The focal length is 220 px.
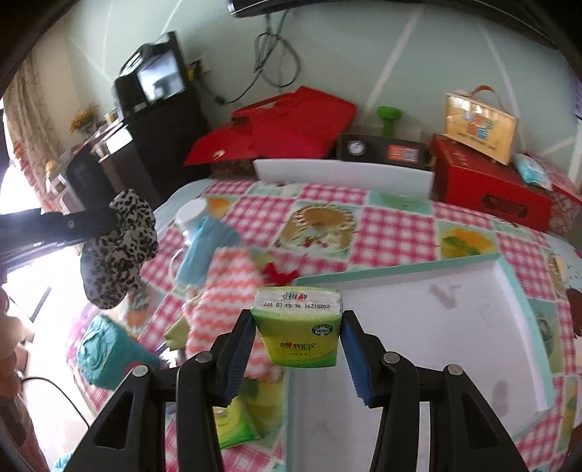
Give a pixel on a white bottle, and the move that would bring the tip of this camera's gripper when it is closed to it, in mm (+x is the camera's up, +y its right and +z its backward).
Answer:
(189,214), offset (90, -138, -135)

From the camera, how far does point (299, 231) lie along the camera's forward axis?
13.86 inches

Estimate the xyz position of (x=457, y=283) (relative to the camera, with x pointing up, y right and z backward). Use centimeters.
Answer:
(-3.5, 21.1, -23.3)

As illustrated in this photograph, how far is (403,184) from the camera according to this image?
0.395 m

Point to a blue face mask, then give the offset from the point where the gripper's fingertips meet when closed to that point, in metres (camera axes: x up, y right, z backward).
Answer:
[204,247], offset (0.047, -0.113, -0.131)

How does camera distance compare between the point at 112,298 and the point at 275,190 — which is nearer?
the point at 112,298

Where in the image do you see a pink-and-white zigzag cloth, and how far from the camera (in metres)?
[226,286], 0.253 metres

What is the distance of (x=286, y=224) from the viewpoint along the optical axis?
36.9 centimetres

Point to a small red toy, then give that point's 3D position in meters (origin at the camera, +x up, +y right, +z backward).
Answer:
[277,276], at (-0.024, -0.021, -0.269)

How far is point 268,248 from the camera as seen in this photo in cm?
34.0

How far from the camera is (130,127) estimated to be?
0.466 metres

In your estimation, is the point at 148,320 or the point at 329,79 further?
the point at 329,79

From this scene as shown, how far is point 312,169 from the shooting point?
463mm

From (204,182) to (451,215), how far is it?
1.905 ft

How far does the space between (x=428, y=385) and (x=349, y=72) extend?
75.1 cm

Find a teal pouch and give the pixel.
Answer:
[106,357]

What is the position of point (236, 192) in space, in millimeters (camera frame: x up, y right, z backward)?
(142, -129, -469)

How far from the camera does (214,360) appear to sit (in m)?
0.076

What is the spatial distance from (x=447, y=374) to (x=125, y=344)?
274 mm

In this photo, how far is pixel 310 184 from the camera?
0.432m

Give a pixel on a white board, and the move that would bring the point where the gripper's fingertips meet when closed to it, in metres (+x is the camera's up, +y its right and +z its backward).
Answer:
(342,174), offset (0.209, 0.098, -0.313)

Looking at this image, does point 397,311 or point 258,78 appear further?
point 258,78

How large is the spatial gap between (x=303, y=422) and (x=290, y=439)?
0.028 m
